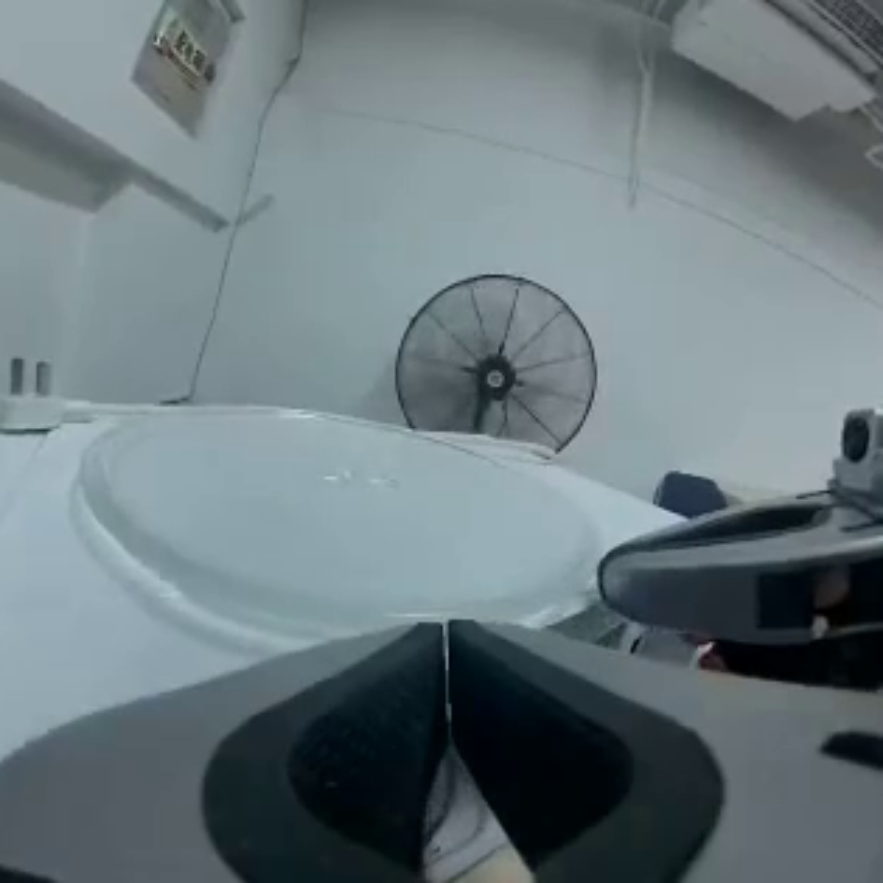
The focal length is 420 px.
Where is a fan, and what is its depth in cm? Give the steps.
Location: (494, 357)
Edges: (401, 343), (596, 372)
Size in the image = √((596 - 401)² + (372 - 343)²) = 197 px
Physical size ≈ 77.0 cm
Depth = focal length · physical size / size in the image = 420 · 77.0 / 197 = 164.2 cm
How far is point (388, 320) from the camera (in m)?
1.787
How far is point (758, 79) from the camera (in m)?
1.486
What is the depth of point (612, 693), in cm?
6.5
